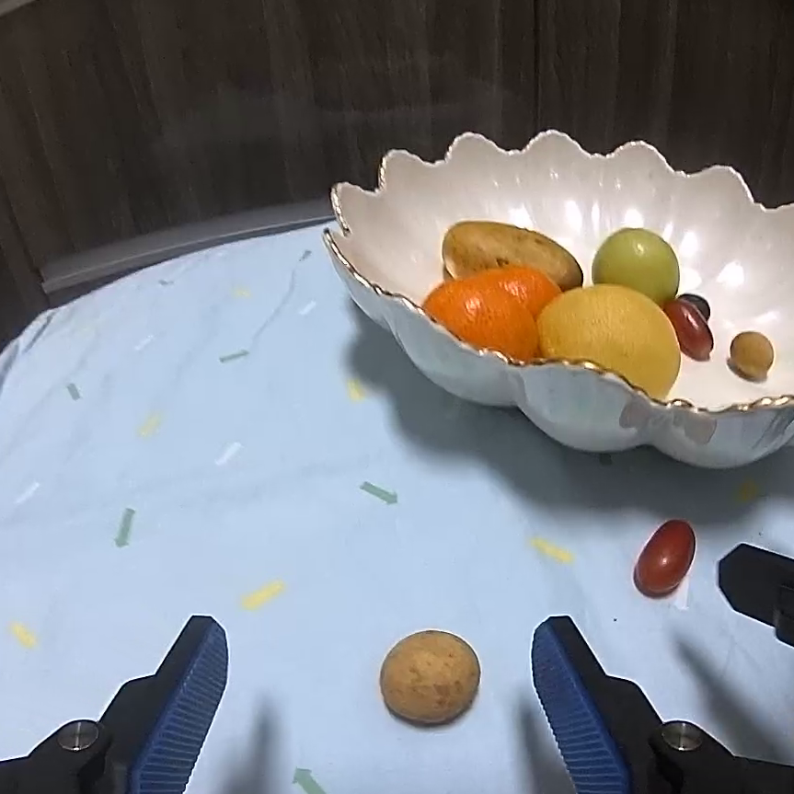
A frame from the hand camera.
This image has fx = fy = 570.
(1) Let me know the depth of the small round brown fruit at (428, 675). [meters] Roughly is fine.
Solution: Close to 0.14 meters.
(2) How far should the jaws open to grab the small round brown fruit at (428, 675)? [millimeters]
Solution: Best guess: 27 millimeters.
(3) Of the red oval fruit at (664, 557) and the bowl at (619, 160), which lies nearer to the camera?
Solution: The red oval fruit sits closer.
